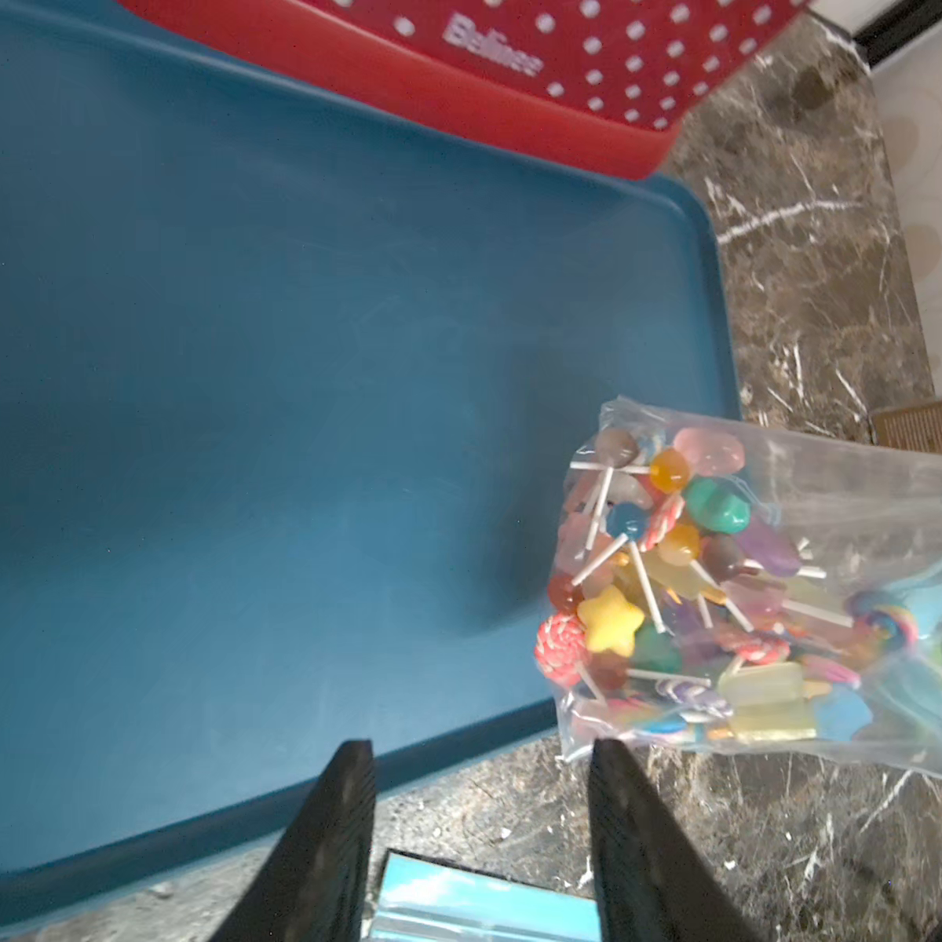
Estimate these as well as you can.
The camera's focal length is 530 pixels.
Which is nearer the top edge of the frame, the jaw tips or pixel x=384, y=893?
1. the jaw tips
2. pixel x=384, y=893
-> 1.
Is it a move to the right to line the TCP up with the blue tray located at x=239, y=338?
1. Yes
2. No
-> 2.
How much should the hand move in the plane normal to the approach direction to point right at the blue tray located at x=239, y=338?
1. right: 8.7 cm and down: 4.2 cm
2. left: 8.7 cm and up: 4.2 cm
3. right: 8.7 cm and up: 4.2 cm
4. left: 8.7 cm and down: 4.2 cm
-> 2.
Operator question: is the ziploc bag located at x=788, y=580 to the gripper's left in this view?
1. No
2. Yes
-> 1.
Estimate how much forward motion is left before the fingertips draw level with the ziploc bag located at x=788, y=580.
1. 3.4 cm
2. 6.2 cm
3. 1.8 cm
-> 2.
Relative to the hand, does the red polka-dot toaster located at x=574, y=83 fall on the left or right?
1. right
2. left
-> 1.
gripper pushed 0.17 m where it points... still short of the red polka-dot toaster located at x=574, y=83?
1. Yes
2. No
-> 1.
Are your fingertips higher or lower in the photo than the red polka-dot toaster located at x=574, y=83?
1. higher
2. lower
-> 2.
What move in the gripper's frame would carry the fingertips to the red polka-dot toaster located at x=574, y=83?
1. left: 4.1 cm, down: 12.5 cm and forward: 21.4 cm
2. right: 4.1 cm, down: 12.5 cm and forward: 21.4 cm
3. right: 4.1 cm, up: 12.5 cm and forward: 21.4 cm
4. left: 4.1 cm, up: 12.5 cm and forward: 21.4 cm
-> 3.
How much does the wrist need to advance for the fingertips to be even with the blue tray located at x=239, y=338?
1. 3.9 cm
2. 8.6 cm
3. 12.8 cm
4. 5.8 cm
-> 3.
